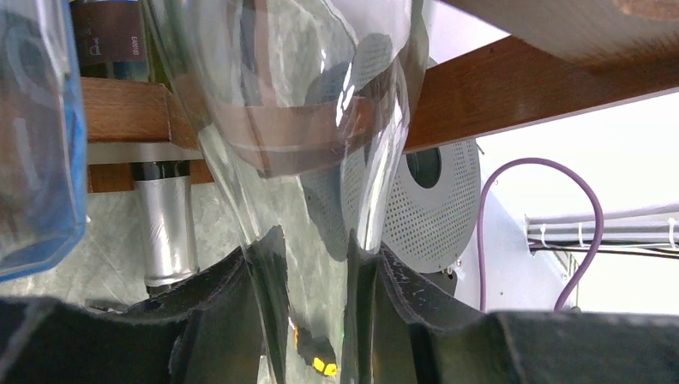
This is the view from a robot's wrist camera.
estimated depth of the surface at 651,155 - 44.8 centimeters
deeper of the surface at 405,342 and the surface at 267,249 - the surface at 267,249
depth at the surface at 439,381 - 4.9 centimeters
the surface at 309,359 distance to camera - 11.8 centimeters
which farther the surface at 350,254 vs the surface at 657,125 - the surface at 657,125
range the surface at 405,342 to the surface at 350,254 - 5.8 centimeters
